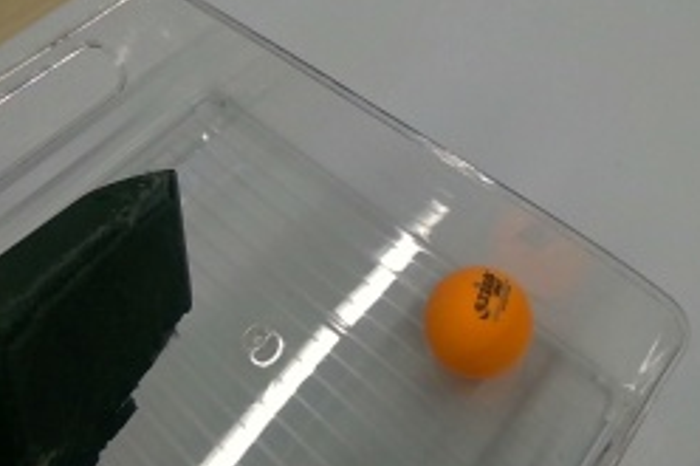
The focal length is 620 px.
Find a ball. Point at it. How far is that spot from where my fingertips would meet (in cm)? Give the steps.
Where the fingertips would meet: pixel (484, 193), depth ~ 11.4 cm
Ball: pixel (478, 320), depth ~ 21.1 cm
Ahead = object depth - fingertip depth = 21.1 - 11.4 = 9.7 cm
Right of the fingertips ~ 0.6 cm
Down from the fingertips ~ 5.0 cm
Straight-line distance = sqrt(ahead**2 + right**2 + down**2) = sqrt(9.7**2 + 0.6**2 + 5.0**2) = 10.9 cm
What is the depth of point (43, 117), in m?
0.331
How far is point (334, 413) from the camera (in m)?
0.237
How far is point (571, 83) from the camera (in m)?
0.329
